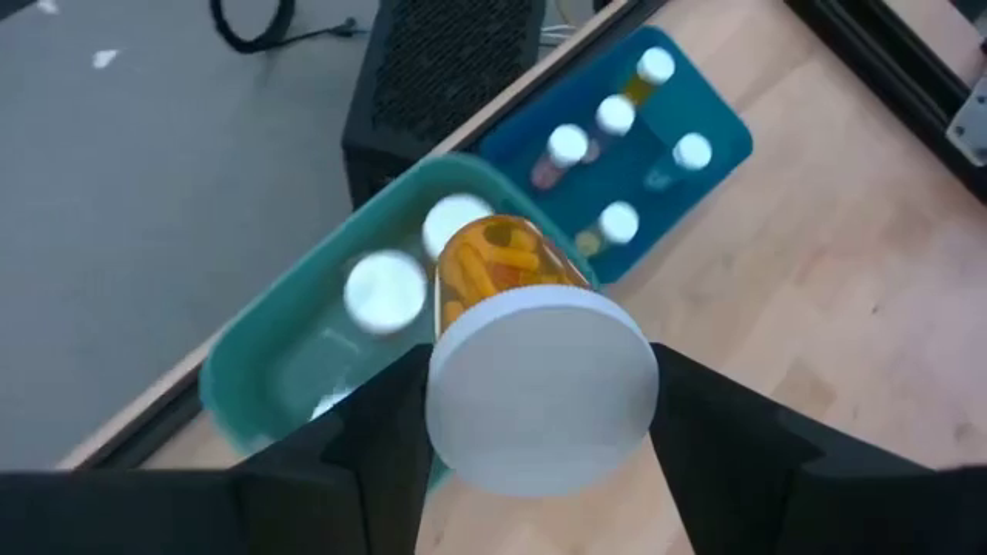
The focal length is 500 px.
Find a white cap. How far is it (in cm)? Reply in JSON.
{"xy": [386, 290], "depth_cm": 28.4}
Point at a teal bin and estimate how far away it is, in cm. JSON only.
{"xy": [293, 355], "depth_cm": 32.6}
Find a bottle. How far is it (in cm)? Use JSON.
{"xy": [566, 147], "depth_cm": 33.6}
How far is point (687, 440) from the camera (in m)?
0.084
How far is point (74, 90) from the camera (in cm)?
111.2
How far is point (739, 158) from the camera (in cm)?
36.9
